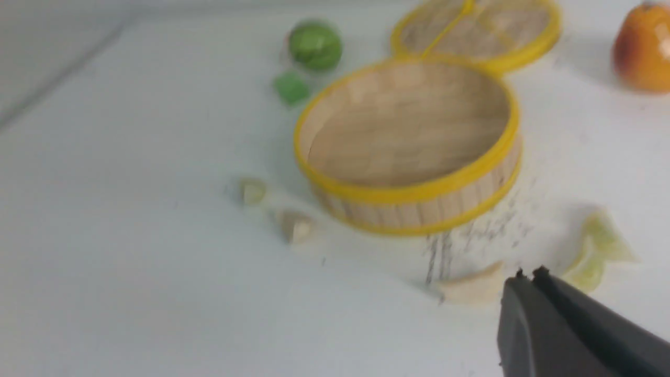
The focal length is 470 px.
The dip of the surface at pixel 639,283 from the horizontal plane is 0°.
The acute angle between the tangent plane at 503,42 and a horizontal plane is 13°.
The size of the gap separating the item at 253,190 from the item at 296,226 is 4.1cm.
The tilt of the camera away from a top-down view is 47°.
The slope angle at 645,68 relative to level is 89°.
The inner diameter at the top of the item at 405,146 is 20.8cm.
